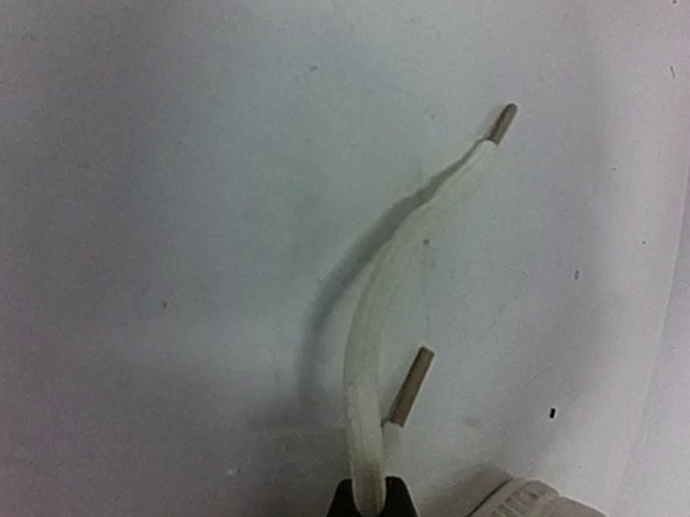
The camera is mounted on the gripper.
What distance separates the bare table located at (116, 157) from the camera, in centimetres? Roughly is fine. The bare table located at (116, 157) sits about 6 cm away.
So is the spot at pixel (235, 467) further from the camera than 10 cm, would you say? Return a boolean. False
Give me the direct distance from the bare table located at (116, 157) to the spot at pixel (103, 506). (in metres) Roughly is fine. Best guess: 0.05 m.
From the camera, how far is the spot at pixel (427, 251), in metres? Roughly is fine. Its depth is about 0.12 m.
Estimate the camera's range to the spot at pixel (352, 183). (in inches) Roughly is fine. About 4 in.
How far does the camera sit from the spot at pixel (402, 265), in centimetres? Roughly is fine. It's roughly 11 cm from the lens.
